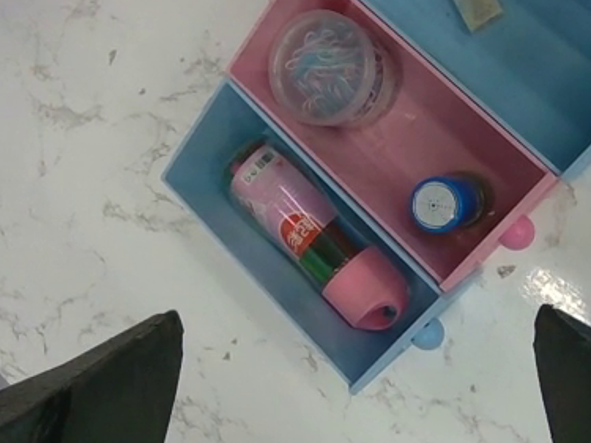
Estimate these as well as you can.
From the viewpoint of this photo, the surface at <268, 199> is 36.2 cm away.
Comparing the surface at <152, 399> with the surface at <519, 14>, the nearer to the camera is the surface at <152, 399>.
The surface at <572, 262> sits 33.0 cm from the camera.
